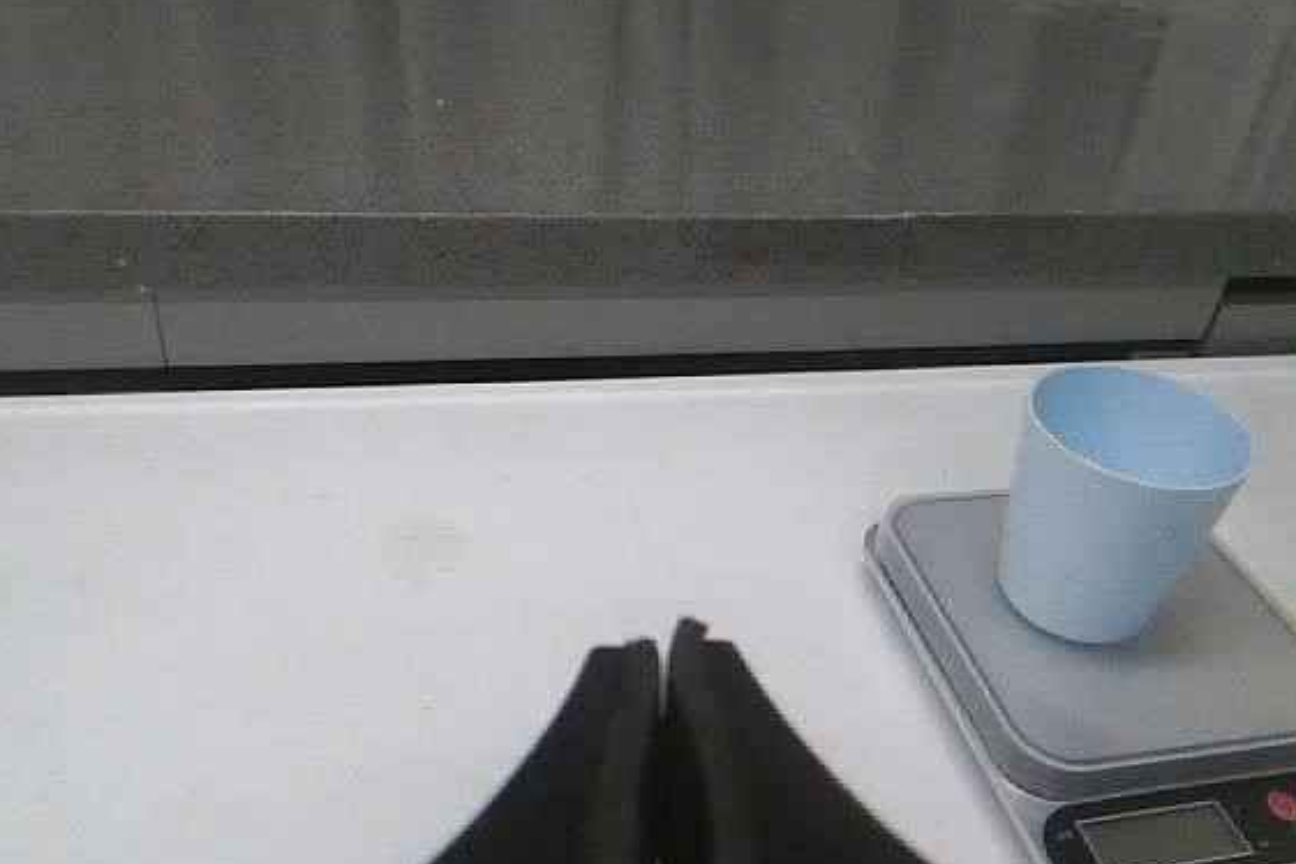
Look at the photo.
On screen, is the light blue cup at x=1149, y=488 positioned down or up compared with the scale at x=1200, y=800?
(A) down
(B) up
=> (B)
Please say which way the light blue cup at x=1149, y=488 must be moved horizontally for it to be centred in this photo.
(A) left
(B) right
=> (A)
